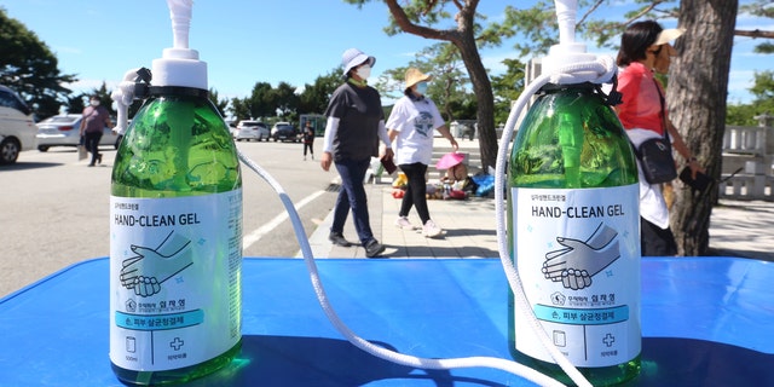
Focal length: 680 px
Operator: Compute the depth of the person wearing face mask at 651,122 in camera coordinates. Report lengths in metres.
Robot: 4.421 metres
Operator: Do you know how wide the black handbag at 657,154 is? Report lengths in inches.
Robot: 8.7 inches
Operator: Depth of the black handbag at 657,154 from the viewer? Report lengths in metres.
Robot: 4.146 metres
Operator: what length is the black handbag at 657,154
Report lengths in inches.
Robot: 24.0 inches
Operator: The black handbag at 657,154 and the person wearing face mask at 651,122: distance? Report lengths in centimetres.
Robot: 35.9 centimetres
